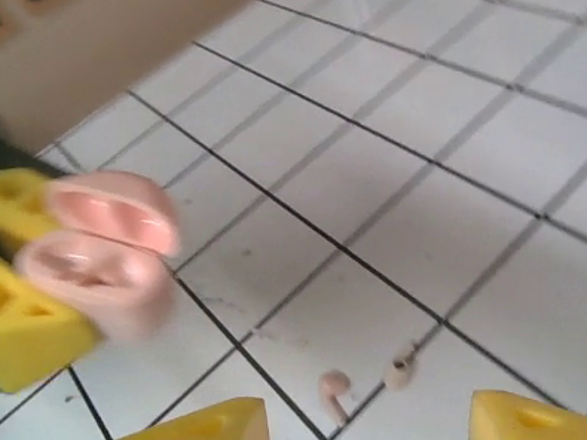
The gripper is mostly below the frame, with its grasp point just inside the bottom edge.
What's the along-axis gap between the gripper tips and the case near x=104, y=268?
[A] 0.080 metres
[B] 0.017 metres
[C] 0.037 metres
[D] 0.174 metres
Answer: [A] 0.080 metres
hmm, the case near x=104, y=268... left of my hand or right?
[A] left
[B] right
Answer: [A] left
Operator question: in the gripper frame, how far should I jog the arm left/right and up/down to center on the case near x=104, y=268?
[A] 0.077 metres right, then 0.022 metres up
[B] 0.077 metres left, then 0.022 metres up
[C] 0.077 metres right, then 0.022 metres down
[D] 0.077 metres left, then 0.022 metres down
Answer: [D] 0.077 metres left, then 0.022 metres down
